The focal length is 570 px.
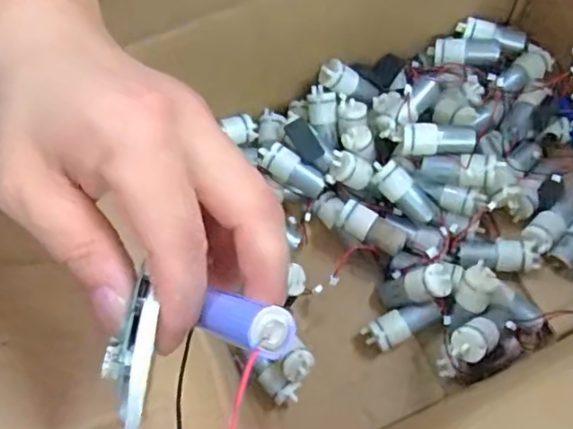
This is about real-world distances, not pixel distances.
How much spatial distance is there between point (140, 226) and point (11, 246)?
0.146 m

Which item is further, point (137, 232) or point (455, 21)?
point (455, 21)

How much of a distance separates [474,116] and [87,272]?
434mm

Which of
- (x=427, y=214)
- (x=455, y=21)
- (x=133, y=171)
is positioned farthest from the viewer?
(x=455, y=21)

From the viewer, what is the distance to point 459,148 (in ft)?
1.570

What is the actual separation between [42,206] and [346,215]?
346 mm

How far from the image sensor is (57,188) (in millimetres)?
167

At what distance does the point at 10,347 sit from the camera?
0.822ft

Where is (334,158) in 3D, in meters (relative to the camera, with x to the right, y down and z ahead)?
(0.042, -0.049, 0.498)

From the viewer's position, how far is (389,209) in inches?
20.12

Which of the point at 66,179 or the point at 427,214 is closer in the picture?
the point at 66,179

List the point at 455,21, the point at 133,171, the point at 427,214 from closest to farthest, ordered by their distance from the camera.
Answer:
the point at 133,171 < the point at 427,214 < the point at 455,21

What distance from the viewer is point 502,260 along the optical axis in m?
0.484

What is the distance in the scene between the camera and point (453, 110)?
50.8 centimetres

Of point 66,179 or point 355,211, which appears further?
point 355,211

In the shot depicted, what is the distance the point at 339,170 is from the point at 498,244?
150 millimetres

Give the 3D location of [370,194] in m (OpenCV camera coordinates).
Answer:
(0.076, -0.018, 0.512)

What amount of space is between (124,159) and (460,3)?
0.479 m

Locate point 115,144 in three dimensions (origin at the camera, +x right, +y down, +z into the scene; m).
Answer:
(-0.046, -0.019, 0.153)

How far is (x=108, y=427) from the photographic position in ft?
0.872

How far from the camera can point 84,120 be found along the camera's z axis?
0.504 feet

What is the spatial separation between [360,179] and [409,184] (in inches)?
1.73

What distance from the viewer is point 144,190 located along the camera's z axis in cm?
15.4
